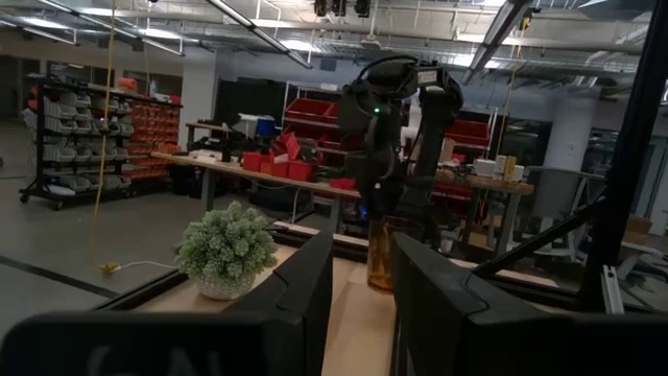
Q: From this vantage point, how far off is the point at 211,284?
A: Somewhere near 491 mm.
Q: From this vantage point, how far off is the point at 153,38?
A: Somewhere near 5100 mm.
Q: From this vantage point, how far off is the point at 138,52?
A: Somewhere near 5152 mm.
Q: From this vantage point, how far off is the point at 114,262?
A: Somewhere near 2499 mm.
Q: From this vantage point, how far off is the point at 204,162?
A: Somewhere near 2648 mm.
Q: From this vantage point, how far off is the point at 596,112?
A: Somewhere near 4288 mm.
